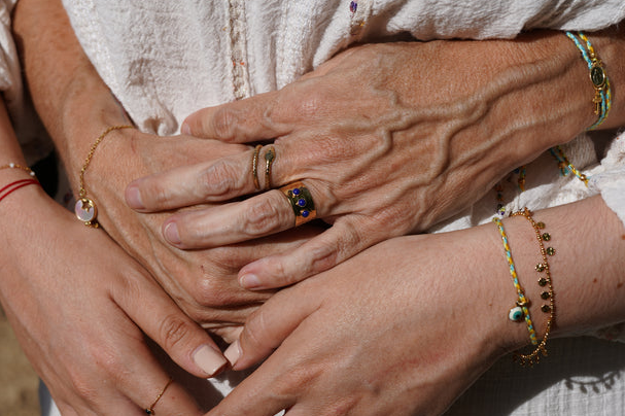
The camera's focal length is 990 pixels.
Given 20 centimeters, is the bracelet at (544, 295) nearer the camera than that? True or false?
false

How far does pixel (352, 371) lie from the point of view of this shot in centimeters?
40.3

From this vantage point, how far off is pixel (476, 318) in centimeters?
39.9

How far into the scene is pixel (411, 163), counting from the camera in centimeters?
41.3

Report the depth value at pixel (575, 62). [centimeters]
41.5

